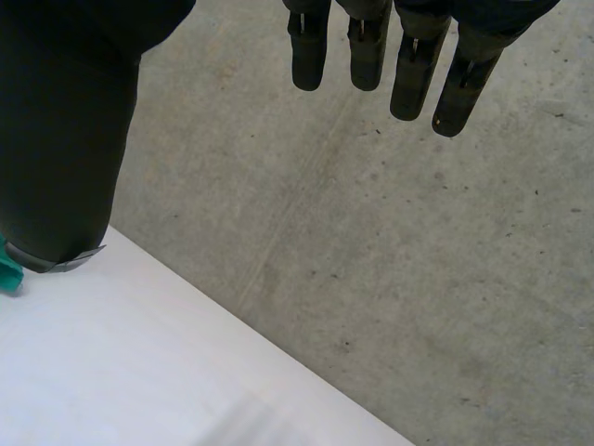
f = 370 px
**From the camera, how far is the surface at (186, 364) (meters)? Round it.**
0.48 m

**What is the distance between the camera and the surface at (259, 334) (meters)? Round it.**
0.68 m

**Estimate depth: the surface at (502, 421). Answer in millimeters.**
558 mm

